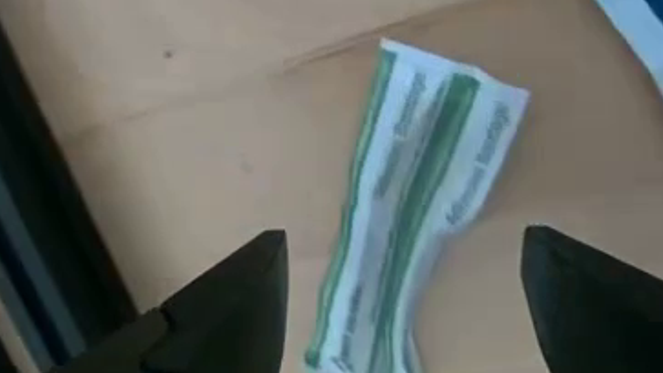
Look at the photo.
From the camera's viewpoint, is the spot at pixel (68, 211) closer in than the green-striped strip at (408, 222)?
No.

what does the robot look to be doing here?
It seems to be lining up its open gripper to pick up a wrapped adhesive bandage.

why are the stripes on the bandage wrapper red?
They aren't red, the stripes on the wrapper are green.

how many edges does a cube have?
A cube has 12 edges.

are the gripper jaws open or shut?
open

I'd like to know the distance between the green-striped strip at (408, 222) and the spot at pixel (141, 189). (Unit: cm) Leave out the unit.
7

